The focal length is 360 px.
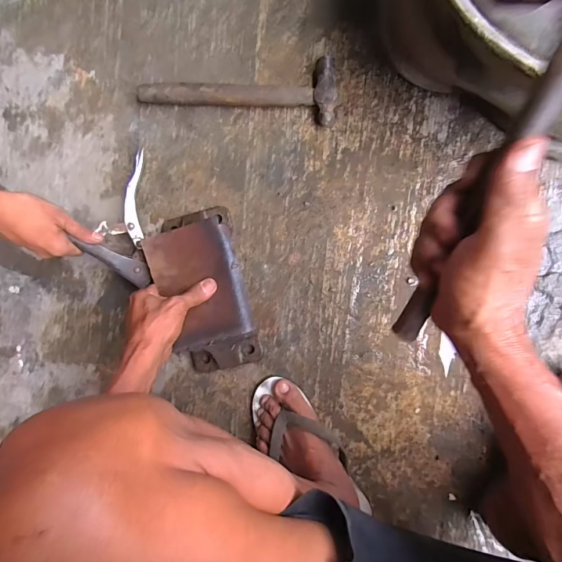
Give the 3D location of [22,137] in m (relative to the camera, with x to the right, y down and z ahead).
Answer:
(-0.427, -0.237, 0.588)

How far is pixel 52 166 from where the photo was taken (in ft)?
1.900

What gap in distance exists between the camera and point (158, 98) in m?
0.530

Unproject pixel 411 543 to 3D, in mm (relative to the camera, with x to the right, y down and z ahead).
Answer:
(128, 256, 347)

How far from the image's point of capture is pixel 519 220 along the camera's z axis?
0.697ft

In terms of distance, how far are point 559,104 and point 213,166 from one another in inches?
17.09

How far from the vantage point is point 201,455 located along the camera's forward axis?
0.789 ft

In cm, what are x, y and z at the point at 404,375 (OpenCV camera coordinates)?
(17.9, 13.7, 51.5)

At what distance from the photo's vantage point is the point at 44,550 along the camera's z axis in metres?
0.160

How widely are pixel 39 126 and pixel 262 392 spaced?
56.1cm

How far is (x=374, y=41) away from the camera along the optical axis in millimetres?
506

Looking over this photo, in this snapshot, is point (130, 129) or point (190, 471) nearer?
point (190, 471)

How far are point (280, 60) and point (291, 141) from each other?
122 millimetres

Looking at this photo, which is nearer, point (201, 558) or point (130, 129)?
point (201, 558)

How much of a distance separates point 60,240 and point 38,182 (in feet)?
0.629

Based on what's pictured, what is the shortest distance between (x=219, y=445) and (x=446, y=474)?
1.354 feet

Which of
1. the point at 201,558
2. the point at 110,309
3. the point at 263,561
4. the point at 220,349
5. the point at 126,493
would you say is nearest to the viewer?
the point at 126,493

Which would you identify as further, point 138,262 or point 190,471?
point 138,262

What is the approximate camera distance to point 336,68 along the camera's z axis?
0.516 metres

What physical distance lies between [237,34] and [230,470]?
575mm

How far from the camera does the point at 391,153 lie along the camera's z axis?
0.509m

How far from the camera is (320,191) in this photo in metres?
0.521

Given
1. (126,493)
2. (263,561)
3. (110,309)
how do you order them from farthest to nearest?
(110,309) → (263,561) → (126,493)
